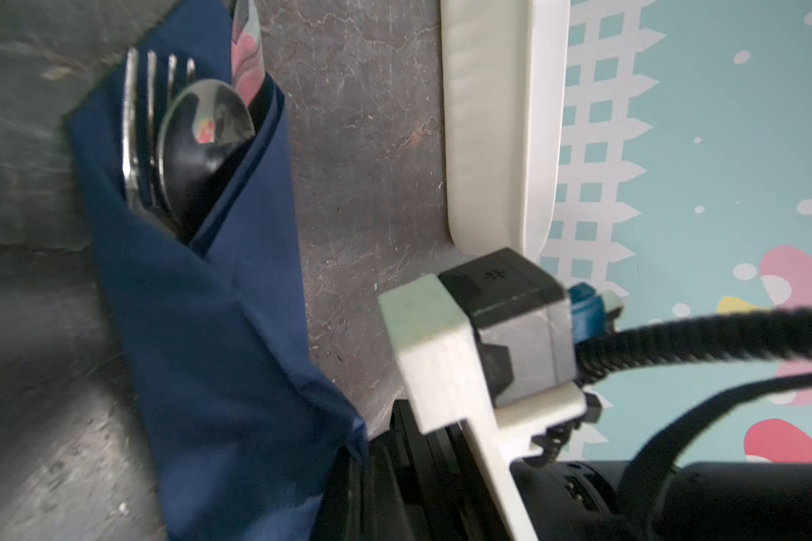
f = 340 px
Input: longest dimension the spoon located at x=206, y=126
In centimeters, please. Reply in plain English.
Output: Probably 3.9 cm.
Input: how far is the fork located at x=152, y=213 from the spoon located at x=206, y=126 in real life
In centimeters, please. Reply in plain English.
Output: Estimated: 2.9 cm.
